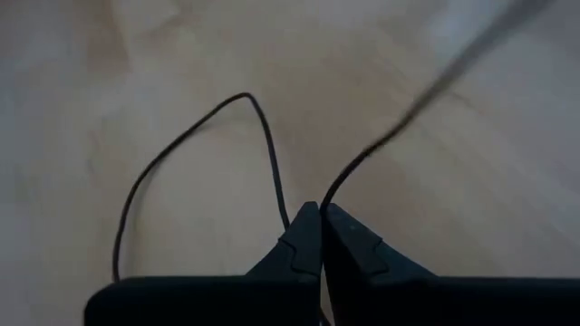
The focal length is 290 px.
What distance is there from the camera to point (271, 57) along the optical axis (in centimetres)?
16.6

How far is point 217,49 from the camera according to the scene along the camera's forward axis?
18.0cm

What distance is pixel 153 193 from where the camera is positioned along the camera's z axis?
0.145 m

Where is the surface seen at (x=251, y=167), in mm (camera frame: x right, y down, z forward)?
(-19, 1, 139)

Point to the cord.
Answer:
[269, 139]

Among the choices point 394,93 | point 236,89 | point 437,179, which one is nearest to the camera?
point 437,179

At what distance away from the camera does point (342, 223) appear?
0.280 ft

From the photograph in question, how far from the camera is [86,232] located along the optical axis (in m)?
0.144

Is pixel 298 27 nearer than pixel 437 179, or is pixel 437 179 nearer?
pixel 437 179

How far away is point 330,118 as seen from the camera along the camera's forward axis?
141 millimetres

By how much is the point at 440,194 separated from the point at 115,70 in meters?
0.205

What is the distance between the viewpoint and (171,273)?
0.411 feet

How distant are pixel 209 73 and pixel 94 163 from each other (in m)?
0.081

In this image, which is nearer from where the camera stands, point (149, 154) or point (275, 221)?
point (275, 221)

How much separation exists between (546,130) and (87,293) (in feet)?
0.675

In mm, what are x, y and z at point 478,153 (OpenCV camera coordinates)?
(76, -4, 118)

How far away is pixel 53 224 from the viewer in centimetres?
15.0

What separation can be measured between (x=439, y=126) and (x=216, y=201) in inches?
4.12
